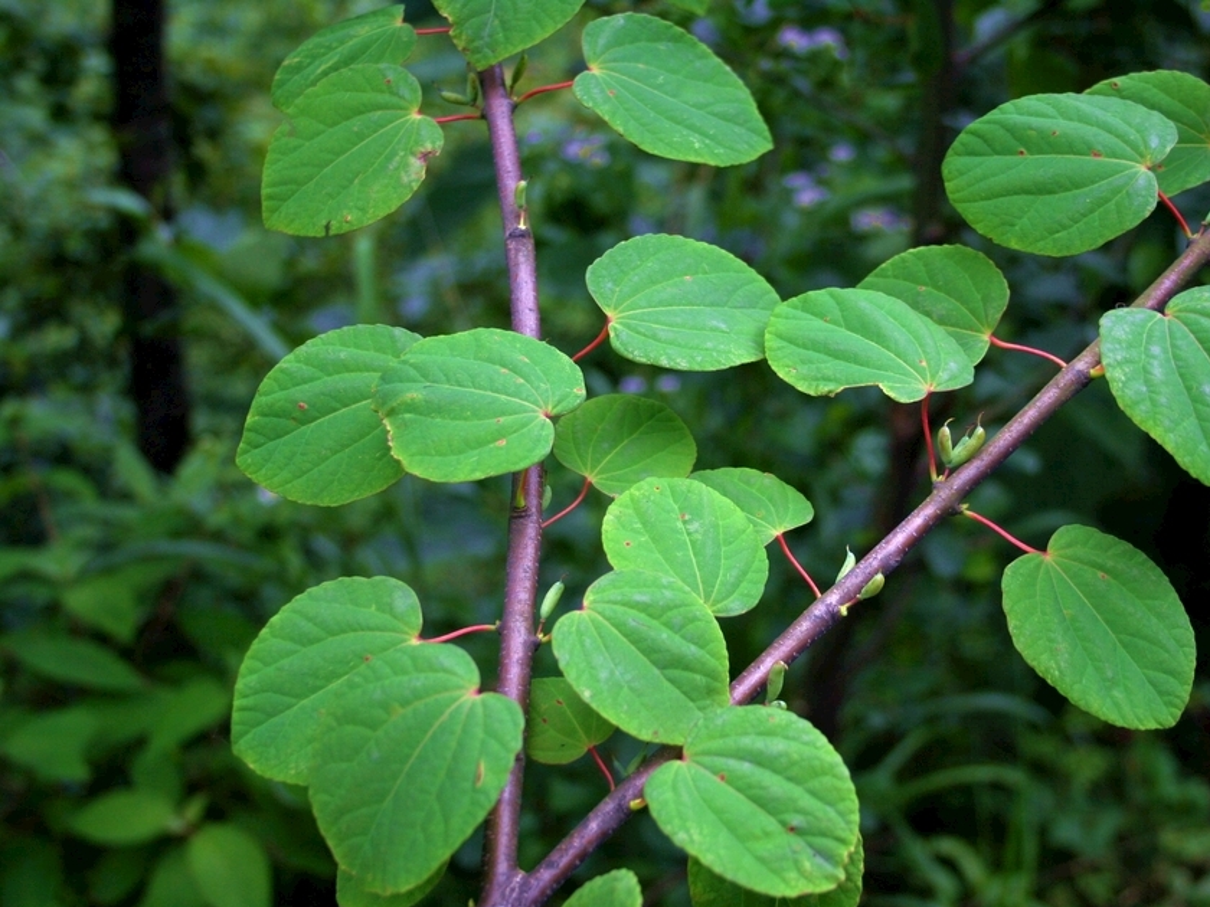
> Width of the green leaf located at x=409, y=762 please. Answer in cm.
It measures about 5.3 centimetres.
